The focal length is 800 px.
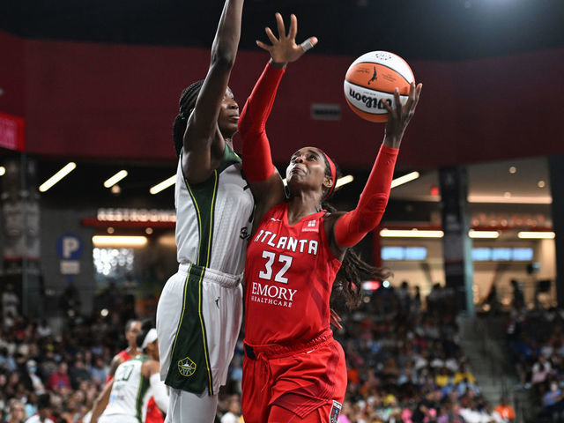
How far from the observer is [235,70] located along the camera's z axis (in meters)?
20.1

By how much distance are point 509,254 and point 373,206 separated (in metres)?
28.1

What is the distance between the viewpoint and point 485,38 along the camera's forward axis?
21.4 m

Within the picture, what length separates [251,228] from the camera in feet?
13.8

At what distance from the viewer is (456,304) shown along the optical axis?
2128 cm

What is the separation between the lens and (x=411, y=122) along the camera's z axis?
67.6 ft

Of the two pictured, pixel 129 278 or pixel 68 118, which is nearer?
pixel 68 118

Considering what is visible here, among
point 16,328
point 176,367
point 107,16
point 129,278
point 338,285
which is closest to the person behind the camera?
point 176,367

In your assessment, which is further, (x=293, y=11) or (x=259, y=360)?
(x=293, y=11)

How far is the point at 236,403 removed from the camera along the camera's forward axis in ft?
38.6

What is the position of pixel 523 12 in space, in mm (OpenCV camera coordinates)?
(6363, -5246, 21016)

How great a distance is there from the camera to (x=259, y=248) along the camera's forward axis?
4074 millimetres

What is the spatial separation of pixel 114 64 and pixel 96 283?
7.61 meters

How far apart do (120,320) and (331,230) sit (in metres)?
15.8

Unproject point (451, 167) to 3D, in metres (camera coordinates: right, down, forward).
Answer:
(4.60, -1.18, 21.58)

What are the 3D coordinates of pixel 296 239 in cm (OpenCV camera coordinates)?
(7, 14, 410)

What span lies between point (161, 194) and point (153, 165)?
445cm

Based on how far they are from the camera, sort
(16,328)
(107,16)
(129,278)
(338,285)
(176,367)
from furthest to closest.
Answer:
(129,278)
(107,16)
(16,328)
(338,285)
(176,367)

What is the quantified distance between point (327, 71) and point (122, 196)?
26.3 feet

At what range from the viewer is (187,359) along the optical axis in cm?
386

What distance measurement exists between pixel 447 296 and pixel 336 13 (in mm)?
8209

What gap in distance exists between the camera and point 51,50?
19.0 m
